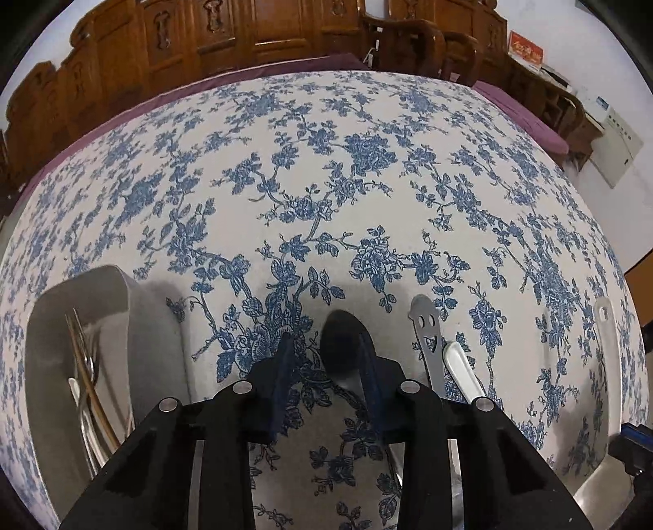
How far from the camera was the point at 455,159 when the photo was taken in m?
0.22

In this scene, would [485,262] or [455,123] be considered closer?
[485,262]

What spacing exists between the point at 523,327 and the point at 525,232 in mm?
97

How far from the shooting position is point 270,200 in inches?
7.17

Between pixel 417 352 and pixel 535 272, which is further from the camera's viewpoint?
pixel 535 272

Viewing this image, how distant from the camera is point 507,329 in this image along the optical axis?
0.450 ft

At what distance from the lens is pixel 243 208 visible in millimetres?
179

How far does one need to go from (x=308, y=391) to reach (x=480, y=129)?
38.8 cm

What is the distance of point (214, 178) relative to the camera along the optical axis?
7.75 inches

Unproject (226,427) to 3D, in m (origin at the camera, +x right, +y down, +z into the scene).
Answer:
(-0.029, 0.044, 0.060)

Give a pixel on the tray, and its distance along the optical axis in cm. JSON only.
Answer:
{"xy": [154, 347], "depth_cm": 9.7}

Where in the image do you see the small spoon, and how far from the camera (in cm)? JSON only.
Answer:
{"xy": [342, 347], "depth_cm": 12.9}

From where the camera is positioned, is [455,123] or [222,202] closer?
[222,202]

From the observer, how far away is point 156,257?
15.9cm

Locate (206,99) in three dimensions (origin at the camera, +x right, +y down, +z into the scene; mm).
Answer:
(-194, -289, 296)

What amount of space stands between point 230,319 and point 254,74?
0.88 m

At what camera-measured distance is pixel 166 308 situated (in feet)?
0.42

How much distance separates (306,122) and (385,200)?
14.3 centimetres

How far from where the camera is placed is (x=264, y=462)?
10.3cm
